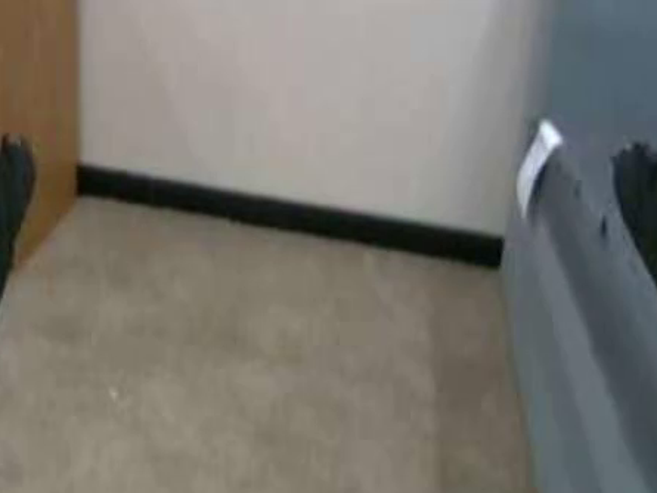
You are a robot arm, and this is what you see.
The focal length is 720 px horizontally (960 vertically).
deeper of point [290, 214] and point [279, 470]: Point [290, 214].
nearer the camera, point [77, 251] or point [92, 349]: Point [92, 349].
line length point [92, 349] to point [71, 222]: 0.35 m.
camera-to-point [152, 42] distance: 1.32 m.
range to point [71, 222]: 1.31 m.
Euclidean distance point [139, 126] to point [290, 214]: 0.32 m.
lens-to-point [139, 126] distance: 1.36 m.
